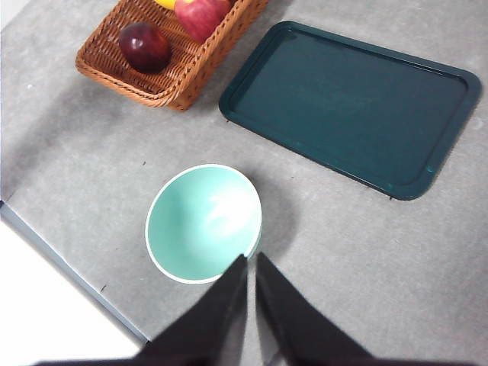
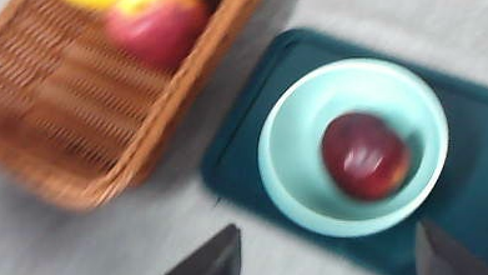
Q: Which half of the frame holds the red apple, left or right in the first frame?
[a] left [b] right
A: [a]
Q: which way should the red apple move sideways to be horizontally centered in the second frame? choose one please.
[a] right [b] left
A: [b]
